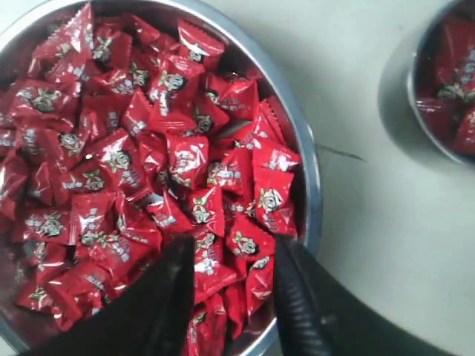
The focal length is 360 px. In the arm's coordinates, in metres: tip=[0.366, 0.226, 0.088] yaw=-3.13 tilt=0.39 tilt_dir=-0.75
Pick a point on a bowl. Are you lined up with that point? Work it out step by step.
Bowl: at (24, 329)
Where the gripper would land: (271, 213)
Error right in the image ~ -0.152 m
Error up in the image ~ -0.084 m
Image right, in the arm's axes = (cos(yaw), sin(yaw)) = (cos(-3.13), sin(-3.13)) = (-1.000, -0.012)
Image up, in the arm's axes = (-sin(yaw), cos(yaw)) = (0.012, -1.000)
Move = error right * image right + error up * image up = -0.152 * (-1.000, -0.012) + (-0.084) * (0.012, -1.000) = (0.151, 0.086) m
Target = tip + move = (0.366, 0.226) + (0.151, 0.086) = (0.517, 0.312) m
Length of the move = sqrt(0.151**2 + 0.086**2) = 0.174 m
Lined up (within 0.02 m)? 0.174 >= 0.02, so no
